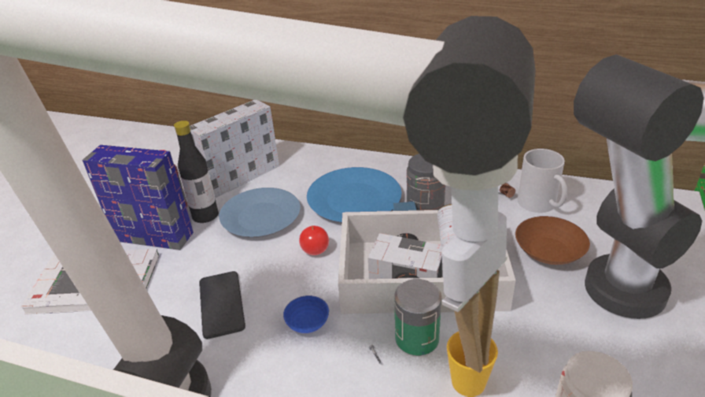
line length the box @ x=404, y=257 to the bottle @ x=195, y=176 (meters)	0.479
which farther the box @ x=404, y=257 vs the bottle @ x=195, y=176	bottle
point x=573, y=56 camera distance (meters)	1.209
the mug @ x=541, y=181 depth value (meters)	1.149
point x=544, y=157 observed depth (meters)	1.201
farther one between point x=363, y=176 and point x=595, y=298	point x=363, y=176
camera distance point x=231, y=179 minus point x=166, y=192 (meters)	0.232
